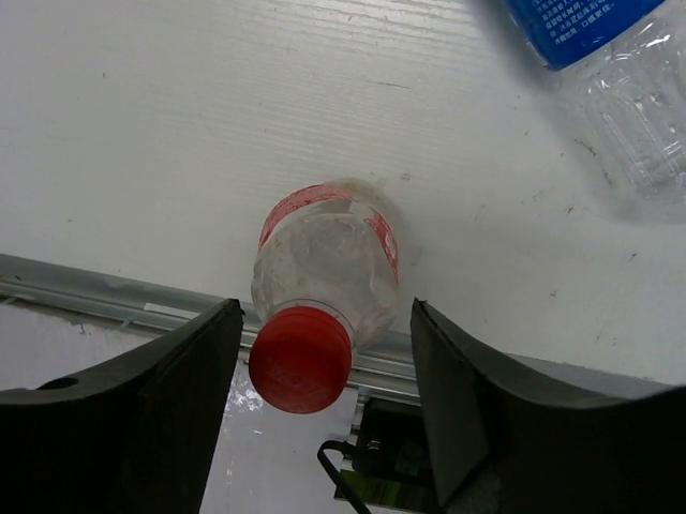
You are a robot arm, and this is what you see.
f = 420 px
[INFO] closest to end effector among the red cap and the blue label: The red cap.
